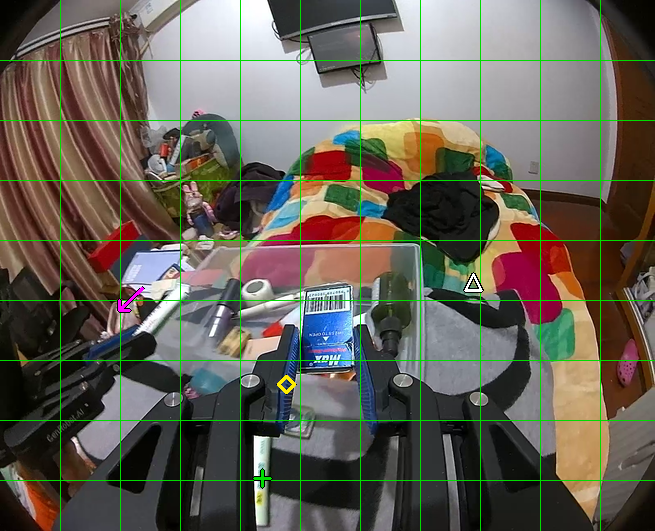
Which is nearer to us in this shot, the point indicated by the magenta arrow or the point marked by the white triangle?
The point marked by the white triangle.
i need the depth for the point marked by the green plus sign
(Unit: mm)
Roughly 138 millimeters.
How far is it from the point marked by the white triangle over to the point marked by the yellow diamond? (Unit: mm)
Roughly 481 millimeters.
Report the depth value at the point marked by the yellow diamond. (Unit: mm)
Roughly 82 millimeters.
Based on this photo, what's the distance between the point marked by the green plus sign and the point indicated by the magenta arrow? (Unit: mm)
Roughly 801 millimeters.
